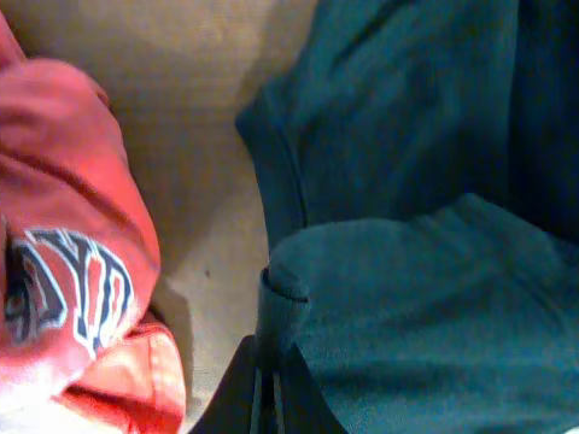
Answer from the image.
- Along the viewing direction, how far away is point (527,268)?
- I'd say 19.2 centimeters.
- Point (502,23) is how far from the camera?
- Maybe 19.3 centimeters.
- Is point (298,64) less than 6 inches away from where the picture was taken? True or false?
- False.
